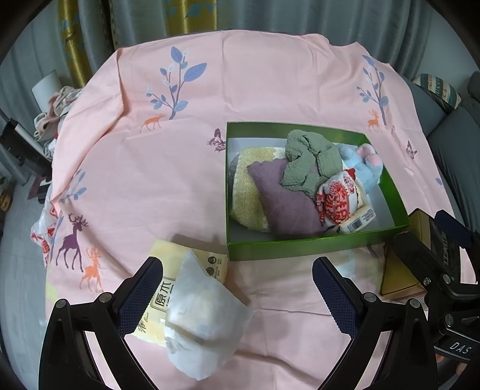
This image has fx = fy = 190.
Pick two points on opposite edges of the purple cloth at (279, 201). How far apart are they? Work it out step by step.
Physical size: about 5.1 cm
Edges: (263, 210), (301, 191)
Apparent size = sqrt((301 - 263)^2 + (210 - 191)^2) = 42 px
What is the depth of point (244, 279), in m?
0.221
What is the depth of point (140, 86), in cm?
35.7
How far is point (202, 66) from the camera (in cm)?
34.9
